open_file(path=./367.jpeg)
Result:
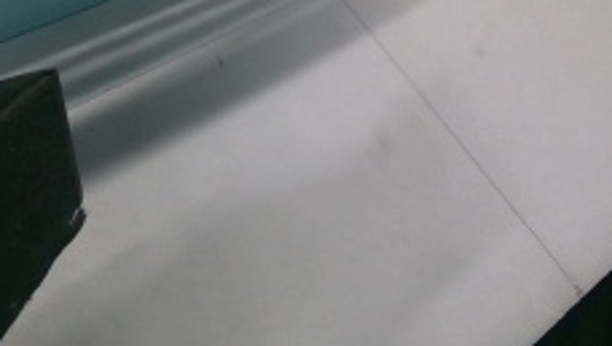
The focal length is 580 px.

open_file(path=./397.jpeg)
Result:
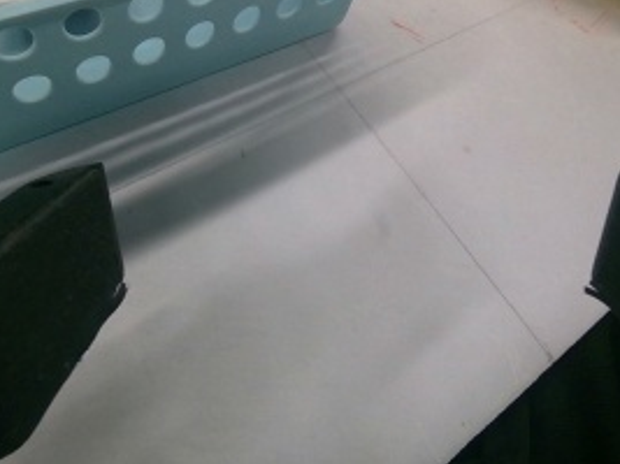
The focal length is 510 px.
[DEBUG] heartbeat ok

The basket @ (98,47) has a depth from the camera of twelve centimetres.
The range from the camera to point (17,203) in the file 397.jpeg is seven centimetres.
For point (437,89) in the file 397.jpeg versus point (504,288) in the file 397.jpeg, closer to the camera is point (504,288) in the file 397.jpeg.
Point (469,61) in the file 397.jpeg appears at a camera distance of nineteen centimetres.
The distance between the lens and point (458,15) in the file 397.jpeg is twenty centimetres.
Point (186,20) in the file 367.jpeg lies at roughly fifteen centimetres from the camera.
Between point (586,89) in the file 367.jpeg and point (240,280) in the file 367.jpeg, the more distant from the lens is point (586,89) in the file 367.jpeg.
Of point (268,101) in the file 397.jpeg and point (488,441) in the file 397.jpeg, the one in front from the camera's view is point (488,441) in the file 397.jpeg.
